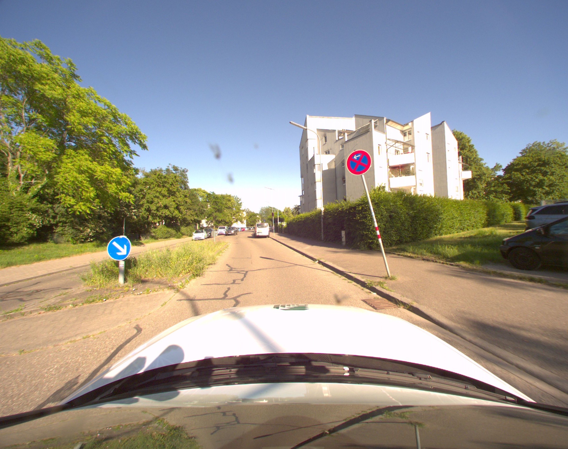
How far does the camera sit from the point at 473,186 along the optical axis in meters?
46.7

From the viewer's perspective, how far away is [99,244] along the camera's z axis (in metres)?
18.1

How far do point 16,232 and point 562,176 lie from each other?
7598 centimetres

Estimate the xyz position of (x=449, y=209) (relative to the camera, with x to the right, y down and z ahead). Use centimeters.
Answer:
(1036, -89, 1364)

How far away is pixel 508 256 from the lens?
17.8 ft

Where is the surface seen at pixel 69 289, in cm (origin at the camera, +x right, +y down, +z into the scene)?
(-611, 183, 594)

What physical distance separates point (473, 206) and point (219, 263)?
1917cm

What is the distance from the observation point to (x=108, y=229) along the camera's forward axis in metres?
20.5

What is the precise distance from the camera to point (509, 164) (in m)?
48.2

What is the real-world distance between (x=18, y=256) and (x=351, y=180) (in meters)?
29.3

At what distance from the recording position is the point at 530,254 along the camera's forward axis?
5.05 metres

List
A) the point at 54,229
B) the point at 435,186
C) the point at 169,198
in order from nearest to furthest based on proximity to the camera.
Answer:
the point at 54,229
the point at 169,198
the point at 435,186

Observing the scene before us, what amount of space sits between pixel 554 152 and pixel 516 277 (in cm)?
6437

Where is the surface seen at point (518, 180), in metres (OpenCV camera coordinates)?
(48.34, -8.82, 44.59)

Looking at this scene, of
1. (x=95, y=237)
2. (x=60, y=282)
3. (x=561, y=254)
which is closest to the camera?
(x=561, y=254)

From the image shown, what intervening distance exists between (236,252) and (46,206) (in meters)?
13.6

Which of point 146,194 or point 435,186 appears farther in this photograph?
point 435,186

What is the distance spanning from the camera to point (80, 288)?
552 cm

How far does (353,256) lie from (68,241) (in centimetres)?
2100

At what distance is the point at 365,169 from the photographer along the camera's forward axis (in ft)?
16.9

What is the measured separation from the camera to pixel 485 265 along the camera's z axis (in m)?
5.59

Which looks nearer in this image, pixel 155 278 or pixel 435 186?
pixel 155 278
